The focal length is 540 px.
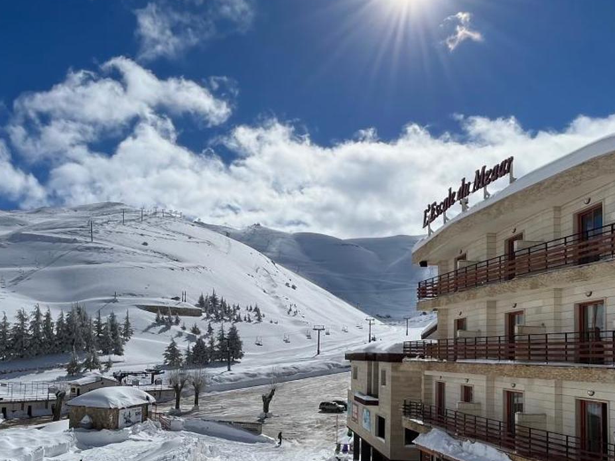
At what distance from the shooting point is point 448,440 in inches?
890

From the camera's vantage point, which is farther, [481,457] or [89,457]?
[89,457]

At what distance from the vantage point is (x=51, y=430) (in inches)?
1820

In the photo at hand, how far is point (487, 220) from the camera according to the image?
24.3 m

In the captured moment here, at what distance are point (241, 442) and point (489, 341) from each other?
29018 millimetres

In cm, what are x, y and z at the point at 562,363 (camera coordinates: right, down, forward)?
(822, 461, 1869)

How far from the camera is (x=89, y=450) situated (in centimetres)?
4095

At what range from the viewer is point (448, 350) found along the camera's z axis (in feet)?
86.9

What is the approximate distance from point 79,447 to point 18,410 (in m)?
26.6

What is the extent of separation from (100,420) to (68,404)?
5897 mm

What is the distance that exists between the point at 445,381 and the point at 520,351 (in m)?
8.07

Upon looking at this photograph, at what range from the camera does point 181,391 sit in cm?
7404

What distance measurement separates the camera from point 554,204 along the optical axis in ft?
71.0

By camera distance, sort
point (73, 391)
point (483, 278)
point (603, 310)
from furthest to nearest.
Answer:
point (73, 391), point (483, 278), point (603, 310)

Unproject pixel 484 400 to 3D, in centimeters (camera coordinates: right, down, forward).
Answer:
(761, 773, 2417)

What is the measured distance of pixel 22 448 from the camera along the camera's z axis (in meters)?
39.5

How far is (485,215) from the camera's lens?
23995mm

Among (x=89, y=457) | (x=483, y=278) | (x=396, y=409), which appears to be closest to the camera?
(x=483, y=278)

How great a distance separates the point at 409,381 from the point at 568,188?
1592cm

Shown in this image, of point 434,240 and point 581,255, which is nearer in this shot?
point 581,255

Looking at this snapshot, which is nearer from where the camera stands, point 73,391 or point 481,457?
point 481,457

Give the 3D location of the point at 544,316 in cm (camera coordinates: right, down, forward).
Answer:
(866, 350, 2150)

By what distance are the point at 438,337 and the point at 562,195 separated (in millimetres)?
10639
